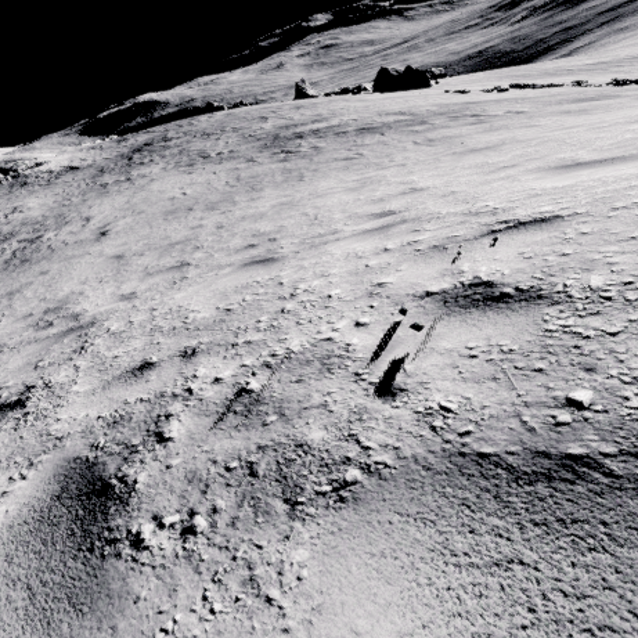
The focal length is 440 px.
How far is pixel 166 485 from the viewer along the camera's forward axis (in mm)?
1758

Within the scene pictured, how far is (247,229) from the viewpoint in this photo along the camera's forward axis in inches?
329

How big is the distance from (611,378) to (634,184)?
8.10 ft

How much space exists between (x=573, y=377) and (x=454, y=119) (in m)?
16.8

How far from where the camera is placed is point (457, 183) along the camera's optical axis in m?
6.51

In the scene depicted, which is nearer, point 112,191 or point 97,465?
point 97,465

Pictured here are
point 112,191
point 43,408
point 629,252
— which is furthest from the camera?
point 112,191

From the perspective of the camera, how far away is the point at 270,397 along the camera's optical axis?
2053 mm

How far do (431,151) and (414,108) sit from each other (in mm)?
11860

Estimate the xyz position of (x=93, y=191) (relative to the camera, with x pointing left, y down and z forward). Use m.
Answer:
(13.74, -7.86, 26.30)

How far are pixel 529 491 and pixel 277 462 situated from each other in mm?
825

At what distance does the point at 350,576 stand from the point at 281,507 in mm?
354

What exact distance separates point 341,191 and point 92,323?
214 inches

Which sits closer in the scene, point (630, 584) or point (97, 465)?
point (630, 584)

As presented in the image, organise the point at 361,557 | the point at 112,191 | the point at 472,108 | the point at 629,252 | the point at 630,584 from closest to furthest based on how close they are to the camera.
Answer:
the point at 630,584, the point at 361,557, the point at 629,252, the point at 472,108, the point at 112,191

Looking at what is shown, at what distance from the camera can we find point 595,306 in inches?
67.0

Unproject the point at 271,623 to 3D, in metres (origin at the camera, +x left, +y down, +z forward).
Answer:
(0.11, 0.70, 1.09)

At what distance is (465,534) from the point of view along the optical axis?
1094mm

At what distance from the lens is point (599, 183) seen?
354 centimetres

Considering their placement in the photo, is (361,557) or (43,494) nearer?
(361,557)

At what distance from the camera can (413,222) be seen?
469cm

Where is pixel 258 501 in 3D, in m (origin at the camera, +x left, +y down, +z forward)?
(0.20, 0.58, 1.48)

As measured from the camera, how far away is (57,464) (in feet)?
7.53
